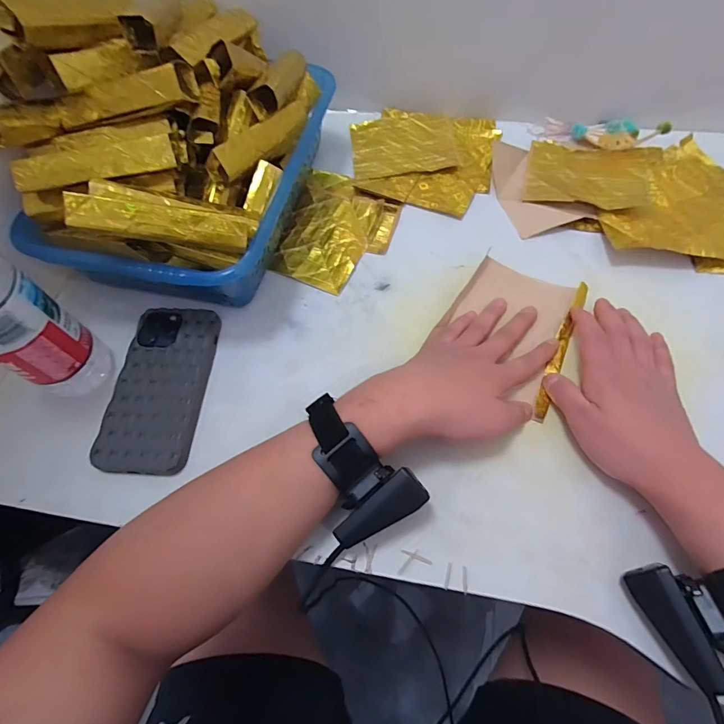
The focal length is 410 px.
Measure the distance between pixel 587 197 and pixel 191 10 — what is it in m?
0.504

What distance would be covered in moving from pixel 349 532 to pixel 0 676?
205mm

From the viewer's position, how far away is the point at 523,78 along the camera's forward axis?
64.6cm

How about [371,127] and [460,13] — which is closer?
[371,127]

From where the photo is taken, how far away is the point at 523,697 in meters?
0.478

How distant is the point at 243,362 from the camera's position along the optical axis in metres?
0.398

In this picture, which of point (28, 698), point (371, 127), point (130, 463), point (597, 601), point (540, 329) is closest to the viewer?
point (28, 698)

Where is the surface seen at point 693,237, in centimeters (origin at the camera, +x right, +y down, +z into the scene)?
(34.0, -12.7, 42.0)

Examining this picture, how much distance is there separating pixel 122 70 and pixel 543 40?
0.592m

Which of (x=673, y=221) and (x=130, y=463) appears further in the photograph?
(x=673, y=221)

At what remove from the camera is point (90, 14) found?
1.214 ft

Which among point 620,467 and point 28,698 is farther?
point 620,467

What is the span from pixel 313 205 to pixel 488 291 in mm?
230

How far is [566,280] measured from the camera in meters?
0.435

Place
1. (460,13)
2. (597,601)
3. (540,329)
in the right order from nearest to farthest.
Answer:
(597,601)
(540,329)
(460,13)

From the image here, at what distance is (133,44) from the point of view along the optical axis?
0.356 m

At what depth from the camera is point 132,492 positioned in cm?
34.3

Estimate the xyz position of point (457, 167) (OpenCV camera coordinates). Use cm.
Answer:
(11.7, -23.9, 50.4)

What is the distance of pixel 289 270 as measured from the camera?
1.463ft

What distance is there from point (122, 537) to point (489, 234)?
0.441 m

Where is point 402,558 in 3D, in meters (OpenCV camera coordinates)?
(0.031, 0.150, 0.313)

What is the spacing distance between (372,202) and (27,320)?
348 millimetres

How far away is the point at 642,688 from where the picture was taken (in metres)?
0.472
